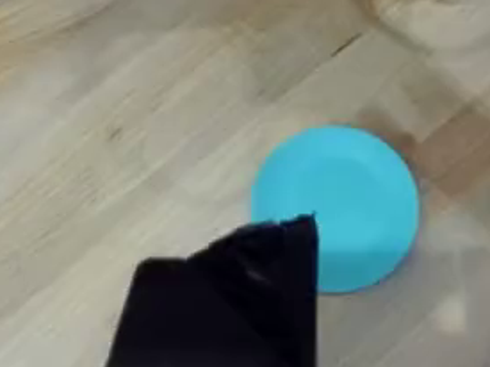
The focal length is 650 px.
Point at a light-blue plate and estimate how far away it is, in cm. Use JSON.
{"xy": [335, 177], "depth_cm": 45.0}
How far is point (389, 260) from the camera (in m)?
0.435
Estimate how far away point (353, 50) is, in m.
0.475
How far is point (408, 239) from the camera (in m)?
0.439
